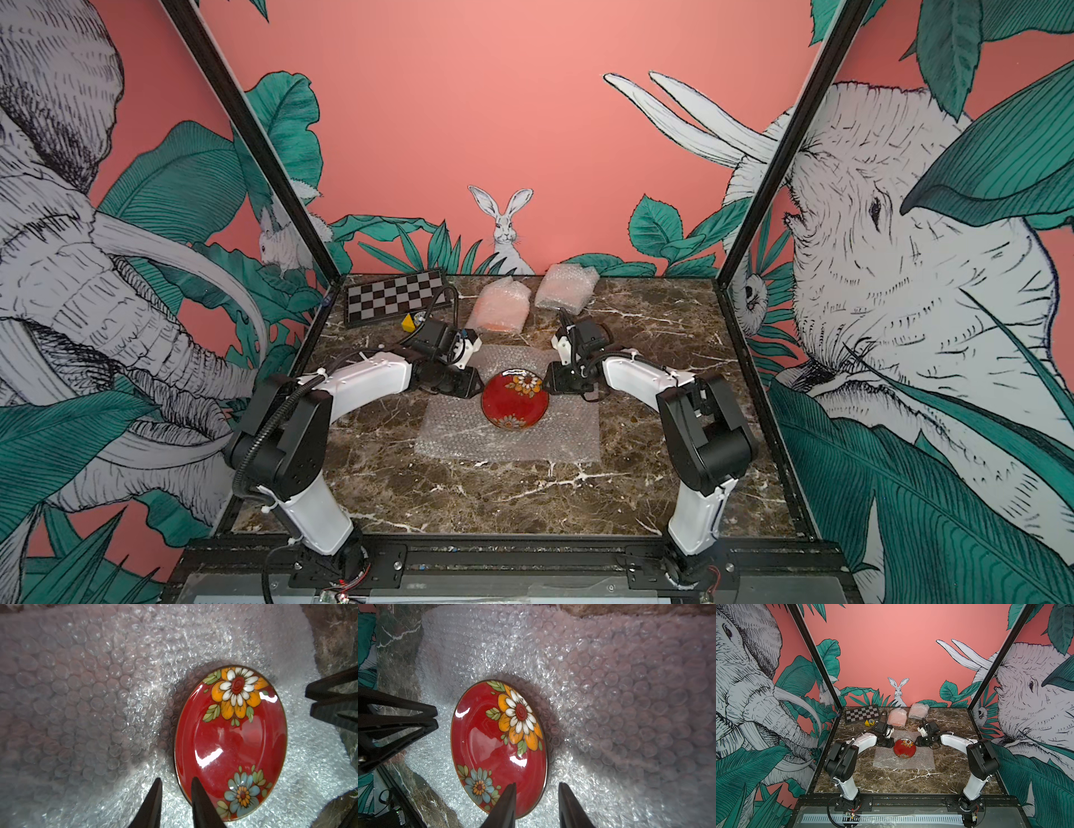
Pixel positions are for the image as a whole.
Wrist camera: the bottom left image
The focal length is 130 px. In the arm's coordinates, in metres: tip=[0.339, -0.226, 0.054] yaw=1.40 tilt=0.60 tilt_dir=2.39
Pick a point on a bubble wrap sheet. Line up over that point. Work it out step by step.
Bubble wrap sheet: at (116, 700)
Spot straight below the gripper: (163, 764)
Gap right in the image ≈ -0.045 m
Gap up in the image ≈ 0.061 m
Image right, in the arm's axes = (cos(yaw), sin(yaw)) = (cos(1.40), sin(1.40)) = (0.170, 0.985)
Image up, in the arm's axes = (-sin(yaw), cos(yaw)) = (-0.985, 0.170)
Move = gap right * image right + gap up * image up = -0.045 * (0.170, 0.985) + 0.061 * (-0.985, 0.170) = (-0.068, -0.034) m
Target = tip + move = (0.339, -0.226) + (-0.068, -0.034) = (0.271, -0.260) m
Length of the move = sqrt((-0.068)^2 + (-0.034)^2) = 0.076 m
Lined up before moving (within 0.02 m)? 0.076 >= 0.02, so no
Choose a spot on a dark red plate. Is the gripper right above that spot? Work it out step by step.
Dark red plate: at (230, 743)
Spot straight below the gripper: (163, 764)
Gap right in the image ≈ 0.079 m
Gap up in the image ≈ 0.017 m
Image right, in the arm's axes = (cos(yaw), sin(yaw)) = (cos(1.40), sin(1.40)) = (0.170, 0.985)
Image up, in the arm's axes = (-sin(yaw), cos(yaw)) = (-0.985, 0.170)
Move = gap right * image right + gap up * image up = 0.079 * (0.170, 0.985) + 0.017 * (-0.985, 0.170) = (-0.003, 0.081) m
Target = tip + move = (0.339, -0.226) + (-0.003, 0.081) = (0.336, -0.145) m
Length of the move = sqrt((-0.003)^2 + 0.081^2) = 0.081 m
Lined up (within 0.02 m)? 0.081 >= 0.02, so no
